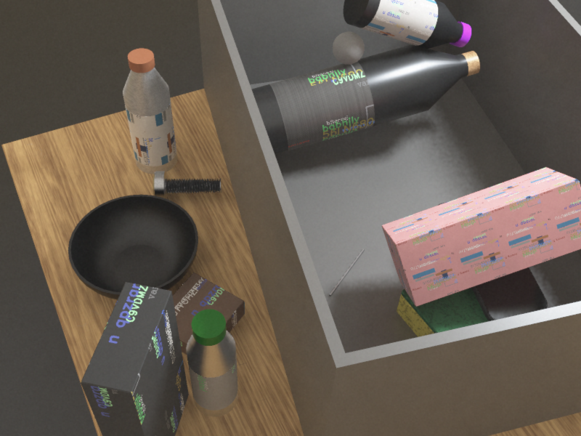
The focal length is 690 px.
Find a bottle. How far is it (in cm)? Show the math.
Pixel: (358, 94)
Edge pixels: (361, 59), (379, 123)
Size in pixels = sqrt((379 - 361)**2 + (123 - 59)**2) = 66 px
True size ~ 8.4 cm
Distance from the camera = focal length * true size / size in pixels = 690 * 8.4 / 66 = 87.8 cm
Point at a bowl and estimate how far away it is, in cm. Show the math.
Pixel: (133, 244)
Edge pixels: (69, 258), (197, 232)
Size in pixels = sqrt((197 - 69)**2 + (258 - 232)**2) = 131 px
True size ~ 14.5 cm
Distance from the camera = focal length * true size / size in pixels = 690 * 14.5 / 131 = 76.4 cm
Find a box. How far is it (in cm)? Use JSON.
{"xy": [138, 367], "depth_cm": 52.5}
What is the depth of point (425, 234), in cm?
69.1
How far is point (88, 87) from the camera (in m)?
2.48
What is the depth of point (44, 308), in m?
1.87
